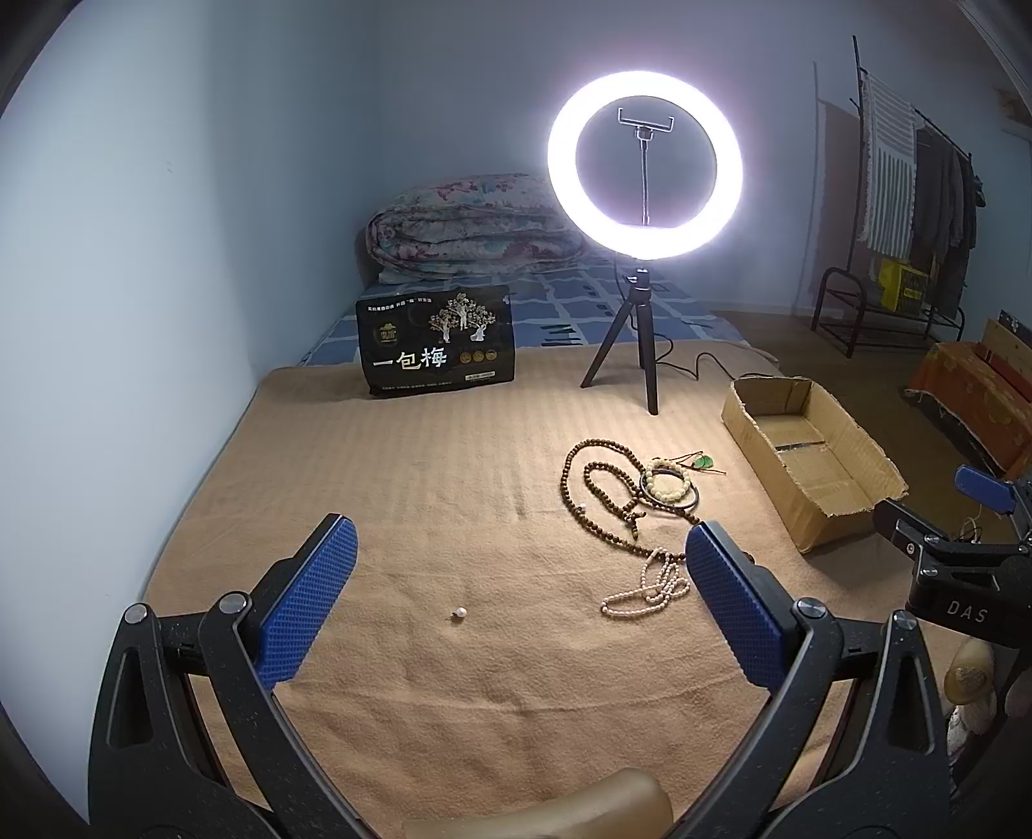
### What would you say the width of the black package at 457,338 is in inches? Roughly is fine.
6 in, roughly.

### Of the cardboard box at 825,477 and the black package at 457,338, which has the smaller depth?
Pretty sure it's the cardboard box.

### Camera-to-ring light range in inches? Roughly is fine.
19 in.

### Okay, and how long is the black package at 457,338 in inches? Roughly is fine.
Probably 9 in.

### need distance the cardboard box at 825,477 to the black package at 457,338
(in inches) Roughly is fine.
roughly 22 in

